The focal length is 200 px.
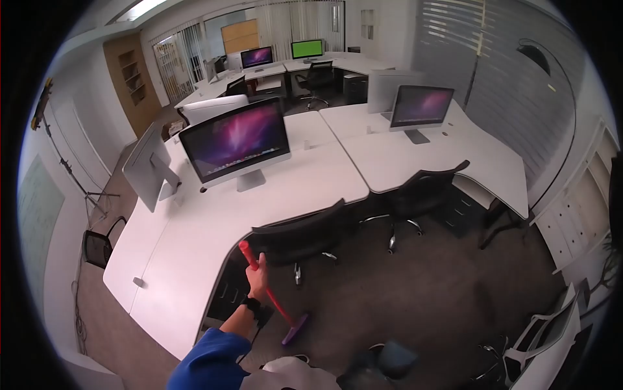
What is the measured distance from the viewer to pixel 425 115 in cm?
111.8

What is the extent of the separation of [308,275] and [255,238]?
63.1cm

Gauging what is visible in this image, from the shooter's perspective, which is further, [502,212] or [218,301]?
[502,212]

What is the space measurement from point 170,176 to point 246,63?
2.801 m

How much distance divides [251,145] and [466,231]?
176.6 cm

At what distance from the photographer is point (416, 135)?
1299mm

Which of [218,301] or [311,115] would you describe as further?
[311,115]

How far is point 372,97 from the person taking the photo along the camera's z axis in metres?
1.261

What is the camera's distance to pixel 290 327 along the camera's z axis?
1041 millimetres

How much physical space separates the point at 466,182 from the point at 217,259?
1.604m

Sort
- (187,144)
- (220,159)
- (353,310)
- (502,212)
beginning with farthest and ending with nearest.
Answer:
(502,212)
(353,310)
(220,159)
(187,144)

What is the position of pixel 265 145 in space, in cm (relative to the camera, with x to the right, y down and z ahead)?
(-29.2, -29.8, 98.1)

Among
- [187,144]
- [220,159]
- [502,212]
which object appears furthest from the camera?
[502,212]

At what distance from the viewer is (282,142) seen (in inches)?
39.44

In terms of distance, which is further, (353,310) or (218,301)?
(353,310)

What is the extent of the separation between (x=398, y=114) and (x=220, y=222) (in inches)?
47.21

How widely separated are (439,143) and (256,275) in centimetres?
142.9

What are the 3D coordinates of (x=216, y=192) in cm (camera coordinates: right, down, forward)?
(-60.7, -5.6, 104.9)

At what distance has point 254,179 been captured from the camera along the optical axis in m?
1.100

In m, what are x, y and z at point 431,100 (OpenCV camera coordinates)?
(0.728, -0.672, 1.047)

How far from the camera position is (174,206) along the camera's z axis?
0.974m

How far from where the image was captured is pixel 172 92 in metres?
4.366

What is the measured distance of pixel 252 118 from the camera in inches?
33.57
